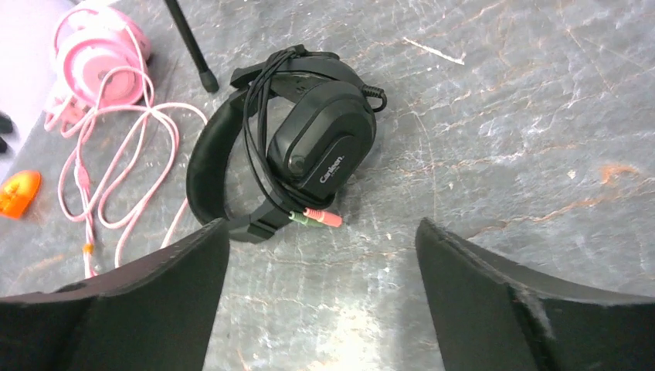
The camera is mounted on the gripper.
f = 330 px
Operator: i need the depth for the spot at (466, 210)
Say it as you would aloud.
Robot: twenty-three centimetres
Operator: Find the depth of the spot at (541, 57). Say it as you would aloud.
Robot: twenty-five centimetres
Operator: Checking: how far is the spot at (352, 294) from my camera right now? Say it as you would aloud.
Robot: twenty-four centimetres
